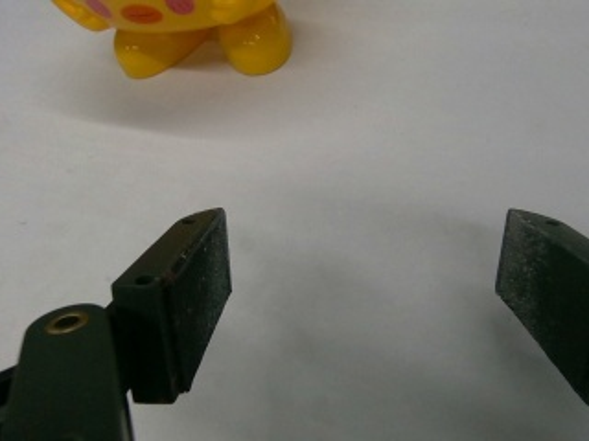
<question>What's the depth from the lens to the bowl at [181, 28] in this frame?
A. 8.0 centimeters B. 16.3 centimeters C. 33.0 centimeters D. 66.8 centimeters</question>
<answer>B</answer>
